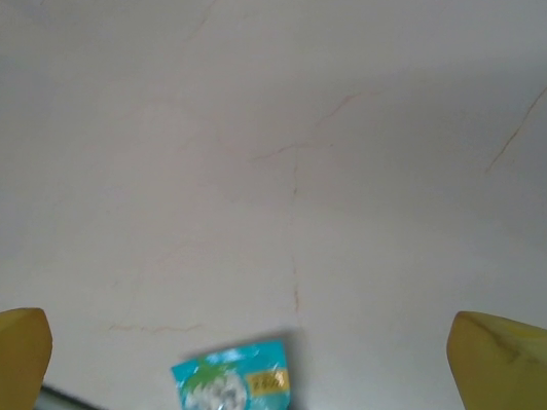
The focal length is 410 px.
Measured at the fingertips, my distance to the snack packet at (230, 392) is 205 mm.
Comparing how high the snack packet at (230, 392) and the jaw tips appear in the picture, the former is lower.
